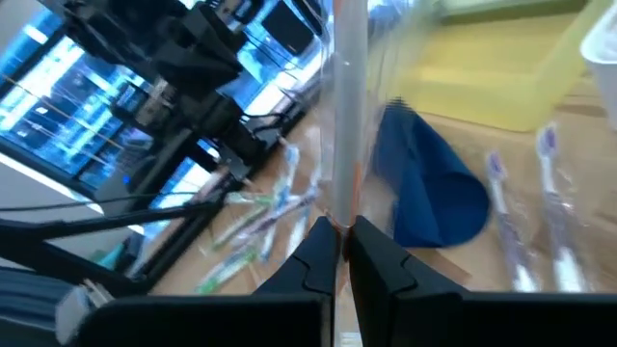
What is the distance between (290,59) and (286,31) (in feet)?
0.959

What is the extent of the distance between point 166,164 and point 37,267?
1.474 feet

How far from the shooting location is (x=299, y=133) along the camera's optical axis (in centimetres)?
60.3

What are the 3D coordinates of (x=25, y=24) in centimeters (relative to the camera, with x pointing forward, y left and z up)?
(254.3, 237.5, 122.1)

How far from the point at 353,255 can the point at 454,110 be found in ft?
1.153

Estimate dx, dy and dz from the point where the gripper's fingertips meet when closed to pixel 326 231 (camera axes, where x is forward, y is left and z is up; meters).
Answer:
(-0.020, 0.007, 0.002)

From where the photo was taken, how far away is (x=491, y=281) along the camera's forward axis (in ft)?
0.804

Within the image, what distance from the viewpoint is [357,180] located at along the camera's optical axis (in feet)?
0.289

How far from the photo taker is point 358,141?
0.084m

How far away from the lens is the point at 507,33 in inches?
15.85

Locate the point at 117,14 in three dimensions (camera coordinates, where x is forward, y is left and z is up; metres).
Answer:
(0.311, 0.199, 0.160)

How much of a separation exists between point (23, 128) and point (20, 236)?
124.05 inches

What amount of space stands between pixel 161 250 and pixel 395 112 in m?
0.544

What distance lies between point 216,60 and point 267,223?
25.2 cm

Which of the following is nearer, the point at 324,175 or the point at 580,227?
the point at 580,227

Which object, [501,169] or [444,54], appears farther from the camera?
[444,54]

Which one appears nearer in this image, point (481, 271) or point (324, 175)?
point (481, 271)

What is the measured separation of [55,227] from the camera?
1.672 ft

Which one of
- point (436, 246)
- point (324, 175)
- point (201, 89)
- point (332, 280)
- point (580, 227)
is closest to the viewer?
point (332, 280)

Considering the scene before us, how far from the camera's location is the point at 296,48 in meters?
3.512

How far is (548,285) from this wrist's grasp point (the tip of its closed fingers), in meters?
0.200

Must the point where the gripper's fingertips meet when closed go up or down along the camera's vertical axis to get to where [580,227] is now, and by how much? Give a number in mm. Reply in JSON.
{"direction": "down", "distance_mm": 22}

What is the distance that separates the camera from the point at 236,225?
538 millimetres

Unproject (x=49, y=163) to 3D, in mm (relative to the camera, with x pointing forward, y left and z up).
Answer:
(2901, 2492, 96)

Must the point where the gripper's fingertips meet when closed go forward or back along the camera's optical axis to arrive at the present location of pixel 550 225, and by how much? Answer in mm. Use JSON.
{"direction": "forward", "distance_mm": 132}

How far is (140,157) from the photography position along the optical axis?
105.4 centimetres

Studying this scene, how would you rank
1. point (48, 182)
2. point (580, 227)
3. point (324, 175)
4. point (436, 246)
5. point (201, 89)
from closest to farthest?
point (580, 227) → point (436, 246) → point (201, 89) → point (324, 175) → point (48, 182)
